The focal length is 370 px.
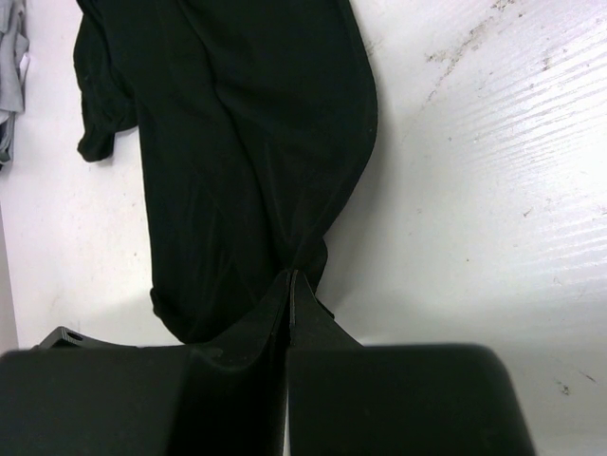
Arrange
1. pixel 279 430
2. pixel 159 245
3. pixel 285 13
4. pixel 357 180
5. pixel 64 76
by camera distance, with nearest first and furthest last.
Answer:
pixel 279 430
pixel 357 180
pixel 285 13
pixel 159 245
pixel 64 76

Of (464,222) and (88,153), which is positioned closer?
(464,222)

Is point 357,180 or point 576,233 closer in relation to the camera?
point 576,233

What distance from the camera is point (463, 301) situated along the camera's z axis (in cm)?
17.5

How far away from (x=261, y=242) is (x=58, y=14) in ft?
1.520

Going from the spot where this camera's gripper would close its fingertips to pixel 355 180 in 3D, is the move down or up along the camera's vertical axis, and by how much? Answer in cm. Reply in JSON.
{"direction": "up", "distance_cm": 4.7}

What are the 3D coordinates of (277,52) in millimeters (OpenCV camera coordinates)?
(-17, -111, 231)

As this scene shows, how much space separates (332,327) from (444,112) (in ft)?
0.433

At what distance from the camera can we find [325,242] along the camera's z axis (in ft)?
0.734

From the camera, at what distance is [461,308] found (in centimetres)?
17.6

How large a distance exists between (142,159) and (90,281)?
201 mm

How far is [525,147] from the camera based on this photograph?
15.7 centimetres

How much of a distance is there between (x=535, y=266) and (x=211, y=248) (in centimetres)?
20.7

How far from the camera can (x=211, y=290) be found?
27.3cm

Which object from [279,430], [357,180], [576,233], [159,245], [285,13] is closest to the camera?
[279,430]

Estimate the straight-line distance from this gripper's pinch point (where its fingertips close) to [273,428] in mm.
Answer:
84

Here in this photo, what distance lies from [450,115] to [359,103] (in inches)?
1.91

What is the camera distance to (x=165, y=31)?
0.290 m

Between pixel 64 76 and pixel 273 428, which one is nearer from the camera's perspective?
pixel 273 428

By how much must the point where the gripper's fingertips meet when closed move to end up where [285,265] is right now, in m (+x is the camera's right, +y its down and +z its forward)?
(-0.008, 0.002, 0.083)

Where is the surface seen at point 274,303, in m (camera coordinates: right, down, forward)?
(-0.009, 0.021, 0.109)

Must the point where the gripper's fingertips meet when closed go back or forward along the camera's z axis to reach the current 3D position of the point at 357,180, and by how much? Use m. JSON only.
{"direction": "forward", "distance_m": 0.053}

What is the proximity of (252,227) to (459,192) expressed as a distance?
0.127 meters

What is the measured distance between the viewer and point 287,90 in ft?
0.744

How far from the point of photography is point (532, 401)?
15.9cm

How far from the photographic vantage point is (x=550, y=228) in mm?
152

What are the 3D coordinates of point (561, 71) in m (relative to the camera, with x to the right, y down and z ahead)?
(0.103, -0.064, 0.148)
